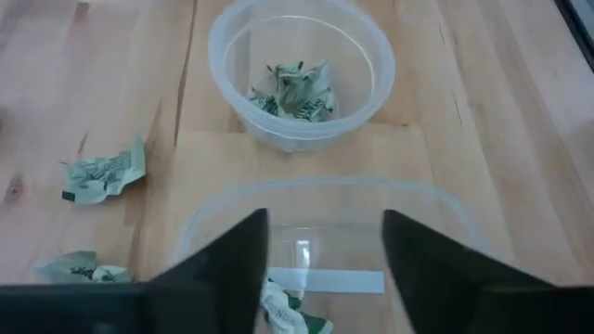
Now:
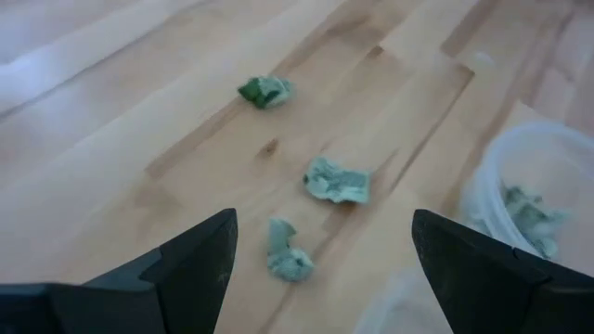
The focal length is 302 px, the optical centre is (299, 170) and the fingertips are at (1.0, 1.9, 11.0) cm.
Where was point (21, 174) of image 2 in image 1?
out of view
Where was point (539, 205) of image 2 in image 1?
[302, 70]
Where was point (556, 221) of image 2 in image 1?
[322, 73]
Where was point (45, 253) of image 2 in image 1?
out of view
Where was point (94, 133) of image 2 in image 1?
out of view
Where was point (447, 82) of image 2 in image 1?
[177, 2]
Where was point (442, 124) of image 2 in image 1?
[191, 47]
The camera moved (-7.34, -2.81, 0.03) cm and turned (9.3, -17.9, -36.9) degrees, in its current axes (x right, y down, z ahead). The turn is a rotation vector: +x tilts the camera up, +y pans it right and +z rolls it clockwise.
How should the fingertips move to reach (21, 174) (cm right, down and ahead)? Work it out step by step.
Match in image 1: out of view, so can't triangulate
Depth by eye ~ 18.2 cm
Right of the camera ~ -17.0 cm
Down from the camera ~ 0.3 cm
Offset = (right, down, depth) - fingertips = (-17.0, 0.3, 18.2) - (1.0, 1.9, 11.0) = (-18.0, -1.6, 7.2) cm
If I closed now, would that point be between the fingertips? no
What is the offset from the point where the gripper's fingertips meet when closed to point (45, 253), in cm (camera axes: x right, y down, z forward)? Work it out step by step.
Match in image 1: out of view, so can't triangulate
Depth by eye ~ 16.5 cm
Right of the camera ~ -14.1 cm
Down from the camera ~ 4.6 cm
Offset = (right, down, depth) - fingertips = (-14.1, 4.6, 16.5) - (1.0, 1.9, 11.0) = (-15.1, 2.7, 5.5) cm
If I closed now, would that point be between the fingertips? no
